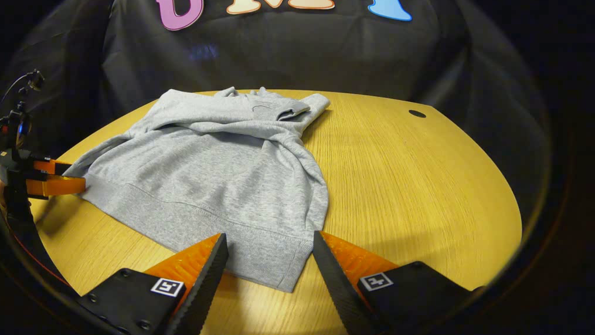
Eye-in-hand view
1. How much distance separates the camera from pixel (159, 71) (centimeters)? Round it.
Approx. 57cm.
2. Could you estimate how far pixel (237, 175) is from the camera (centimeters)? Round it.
Approx. 23cm.
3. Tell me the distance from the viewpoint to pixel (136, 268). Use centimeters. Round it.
Approx. 11cm.
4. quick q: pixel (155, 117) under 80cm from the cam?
Yep.
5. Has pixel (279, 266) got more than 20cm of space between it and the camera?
Nope.
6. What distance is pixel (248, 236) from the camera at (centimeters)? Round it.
Approx. 17cm.
